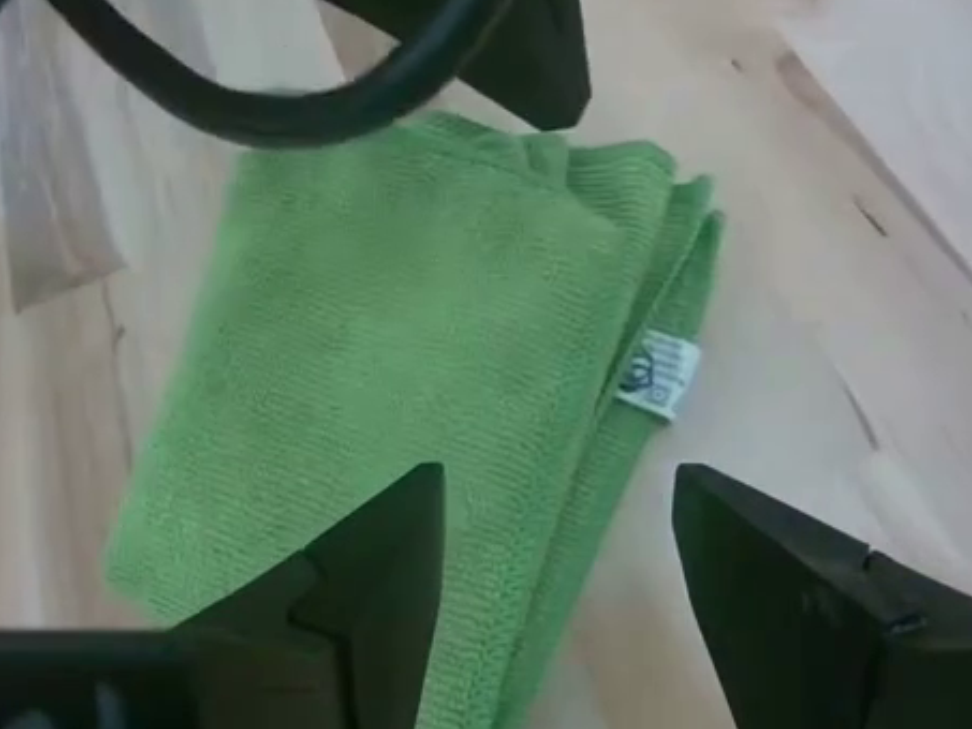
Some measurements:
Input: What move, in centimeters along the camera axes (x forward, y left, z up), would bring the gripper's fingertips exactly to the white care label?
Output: 7.1, -3.3, 1.7
